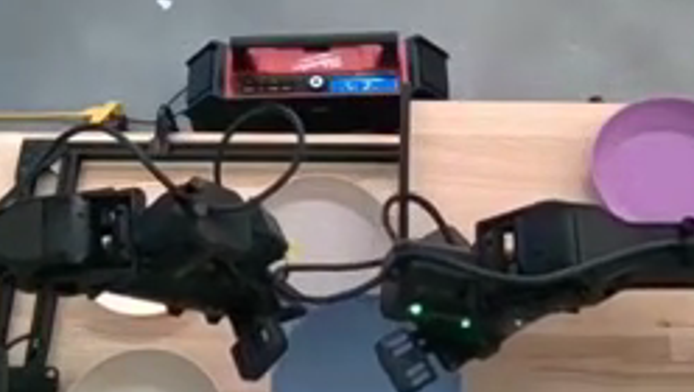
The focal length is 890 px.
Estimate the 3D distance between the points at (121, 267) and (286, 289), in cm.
21.8
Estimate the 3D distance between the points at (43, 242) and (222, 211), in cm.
13.7
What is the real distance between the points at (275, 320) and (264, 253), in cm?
5.9
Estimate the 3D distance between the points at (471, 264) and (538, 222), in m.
0.062
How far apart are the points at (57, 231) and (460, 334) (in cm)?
34.1
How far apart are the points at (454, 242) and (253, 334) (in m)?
0.195
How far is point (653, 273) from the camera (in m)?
0.642
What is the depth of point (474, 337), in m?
0.763
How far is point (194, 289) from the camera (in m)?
0.767
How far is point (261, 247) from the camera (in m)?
0.763
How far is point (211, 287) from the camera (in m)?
0.776
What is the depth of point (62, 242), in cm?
67.8
